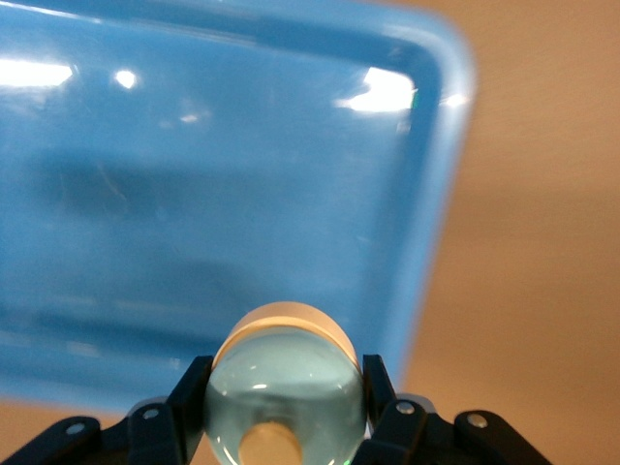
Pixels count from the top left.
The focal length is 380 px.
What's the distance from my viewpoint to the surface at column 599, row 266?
Depth: 24.5 centimeters.
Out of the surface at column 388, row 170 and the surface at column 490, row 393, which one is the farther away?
It's the surface at column 490, row 393.
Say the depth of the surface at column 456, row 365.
Its depth is about 26.4 centimeters.
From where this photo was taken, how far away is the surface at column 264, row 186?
23.3 centimeters from the camera.
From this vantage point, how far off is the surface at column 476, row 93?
Estimated at 21.9 centimeters.
